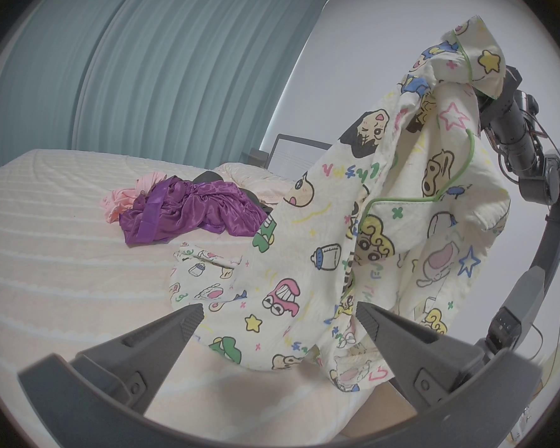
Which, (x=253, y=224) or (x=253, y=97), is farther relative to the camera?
(x=253, y=97)

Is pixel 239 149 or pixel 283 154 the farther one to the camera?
pixel 239 149

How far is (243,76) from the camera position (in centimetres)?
116.8

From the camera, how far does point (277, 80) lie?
1.328 meters

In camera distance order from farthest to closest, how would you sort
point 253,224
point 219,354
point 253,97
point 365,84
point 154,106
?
point 253,97, point 154,106, point 365,84, point 253,224, point 219,354

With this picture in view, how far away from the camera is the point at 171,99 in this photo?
97.4 centimetres

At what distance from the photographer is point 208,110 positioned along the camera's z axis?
1.198 metres

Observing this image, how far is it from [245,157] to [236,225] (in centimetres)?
137.9

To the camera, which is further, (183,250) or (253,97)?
(253,97)

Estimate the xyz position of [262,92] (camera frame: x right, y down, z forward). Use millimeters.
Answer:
(-173, -1312, 1353)

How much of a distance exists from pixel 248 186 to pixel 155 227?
0.621 m

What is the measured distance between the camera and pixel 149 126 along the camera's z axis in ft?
3.261

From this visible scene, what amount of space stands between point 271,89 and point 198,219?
1.650 metres

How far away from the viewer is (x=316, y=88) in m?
1.067

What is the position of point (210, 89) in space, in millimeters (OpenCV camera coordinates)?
(-604, -1172, 1095)

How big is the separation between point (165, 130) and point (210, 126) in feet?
1.326

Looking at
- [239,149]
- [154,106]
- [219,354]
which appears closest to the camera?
[219,354]

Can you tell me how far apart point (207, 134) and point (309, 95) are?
3.159 ft

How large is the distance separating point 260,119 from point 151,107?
1040 mm

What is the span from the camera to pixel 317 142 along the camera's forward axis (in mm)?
1029

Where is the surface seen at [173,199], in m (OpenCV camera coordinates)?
(-0.288, -0.068, 0.390)

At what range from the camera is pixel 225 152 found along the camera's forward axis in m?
1.553

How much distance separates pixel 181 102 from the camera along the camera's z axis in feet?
3.391
